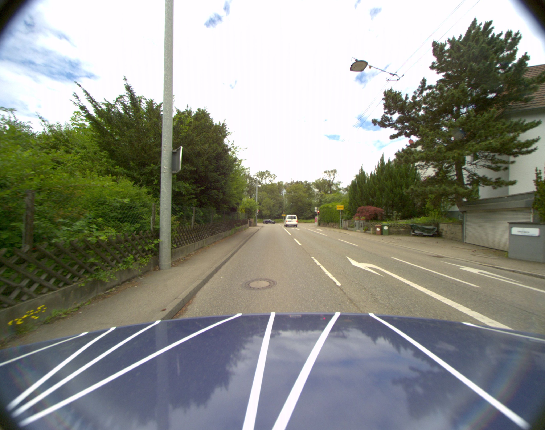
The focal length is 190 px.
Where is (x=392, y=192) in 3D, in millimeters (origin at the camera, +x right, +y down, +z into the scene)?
(13524, -2798, 21859)

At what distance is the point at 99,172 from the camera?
5660 mm

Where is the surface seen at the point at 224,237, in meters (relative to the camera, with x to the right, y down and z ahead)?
(-3.00, 1.26, 11.73)

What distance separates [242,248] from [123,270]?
6.58 meters

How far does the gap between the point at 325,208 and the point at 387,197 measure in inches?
453

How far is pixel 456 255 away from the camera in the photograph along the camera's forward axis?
870cm

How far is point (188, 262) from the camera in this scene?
6.37 m

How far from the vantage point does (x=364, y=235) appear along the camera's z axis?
18231 millimetres

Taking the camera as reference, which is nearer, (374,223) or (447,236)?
(447,236)

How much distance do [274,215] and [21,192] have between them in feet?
224

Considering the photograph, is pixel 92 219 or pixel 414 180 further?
pixel 414 180

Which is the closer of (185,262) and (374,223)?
(185,262)

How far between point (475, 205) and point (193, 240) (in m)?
15.2

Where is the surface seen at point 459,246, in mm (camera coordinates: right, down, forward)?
(10784, 1726, 11095)

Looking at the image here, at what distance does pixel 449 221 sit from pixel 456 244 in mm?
4509

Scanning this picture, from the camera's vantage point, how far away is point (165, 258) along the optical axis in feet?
15.8

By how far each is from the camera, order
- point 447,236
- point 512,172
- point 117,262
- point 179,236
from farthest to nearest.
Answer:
point 447,236 > point 512,172 > point 179,236 > point 117,262

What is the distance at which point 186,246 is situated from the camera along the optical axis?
22.8 feet

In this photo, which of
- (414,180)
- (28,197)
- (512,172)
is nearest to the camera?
(28,197)

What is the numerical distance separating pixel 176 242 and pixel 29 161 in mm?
3722

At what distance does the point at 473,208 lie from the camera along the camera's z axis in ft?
35.1

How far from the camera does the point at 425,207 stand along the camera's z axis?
70.9 feet

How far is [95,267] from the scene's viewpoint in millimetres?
3263
